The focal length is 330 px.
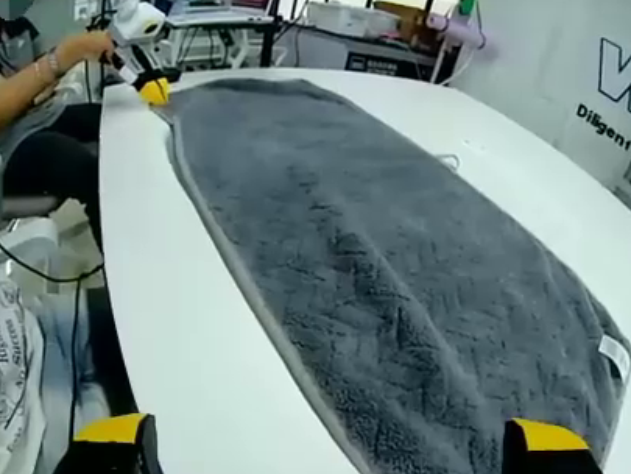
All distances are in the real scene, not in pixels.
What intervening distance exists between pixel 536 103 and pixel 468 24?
2.653 feet

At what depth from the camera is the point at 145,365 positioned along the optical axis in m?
0.16

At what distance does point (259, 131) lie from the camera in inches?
15.90

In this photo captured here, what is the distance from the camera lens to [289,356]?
18.2cm

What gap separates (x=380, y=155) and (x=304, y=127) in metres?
0.11

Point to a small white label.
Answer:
[611, 356]

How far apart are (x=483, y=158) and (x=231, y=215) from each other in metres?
0.47

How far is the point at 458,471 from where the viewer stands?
0.429 ft

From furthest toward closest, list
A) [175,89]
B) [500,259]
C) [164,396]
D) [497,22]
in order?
[497,22], [175,89], [500,259], [164,396]

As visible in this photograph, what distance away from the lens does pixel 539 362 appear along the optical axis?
196 millimetres

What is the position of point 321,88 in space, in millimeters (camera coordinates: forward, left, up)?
(606, -10, 296)

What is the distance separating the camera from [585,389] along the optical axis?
17.7cm

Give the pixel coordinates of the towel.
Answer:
[407, 286]

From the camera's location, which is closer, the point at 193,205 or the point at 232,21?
the point at 193,205

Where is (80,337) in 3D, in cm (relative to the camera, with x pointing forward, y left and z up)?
(37.8, 35.0, -13.8)

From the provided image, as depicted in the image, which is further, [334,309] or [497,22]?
[497,22]

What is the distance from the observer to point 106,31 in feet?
1.20

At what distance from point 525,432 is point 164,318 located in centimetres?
20.0

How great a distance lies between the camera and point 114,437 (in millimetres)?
69
